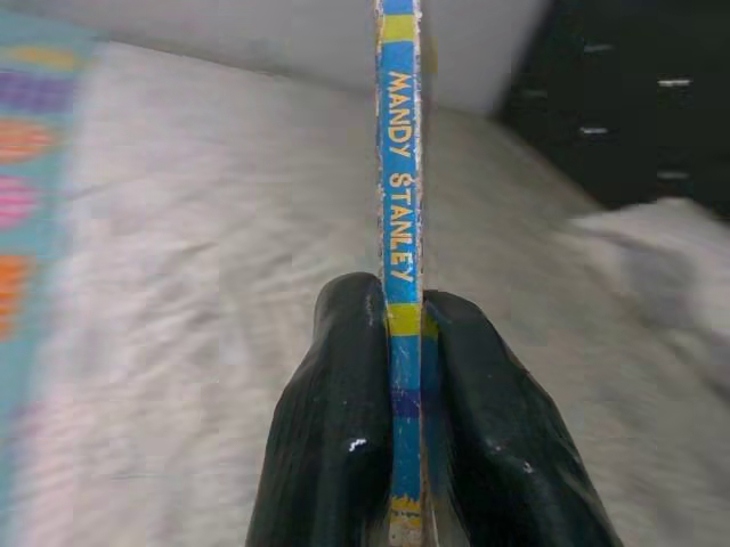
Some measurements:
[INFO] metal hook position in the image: Not visible.
